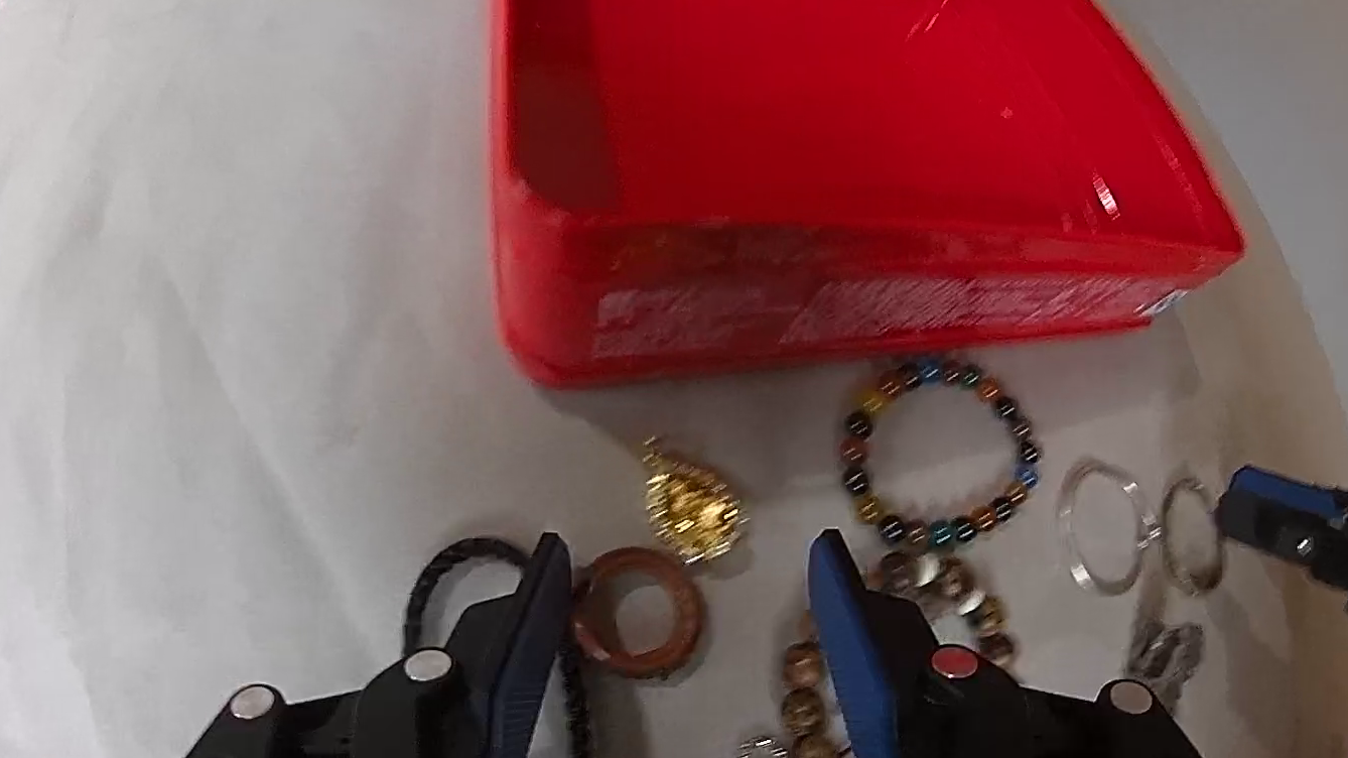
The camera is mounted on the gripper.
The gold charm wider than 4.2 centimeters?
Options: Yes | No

No

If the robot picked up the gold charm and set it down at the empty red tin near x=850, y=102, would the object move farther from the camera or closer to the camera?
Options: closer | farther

farther

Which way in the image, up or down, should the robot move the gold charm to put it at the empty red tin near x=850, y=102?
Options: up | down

up

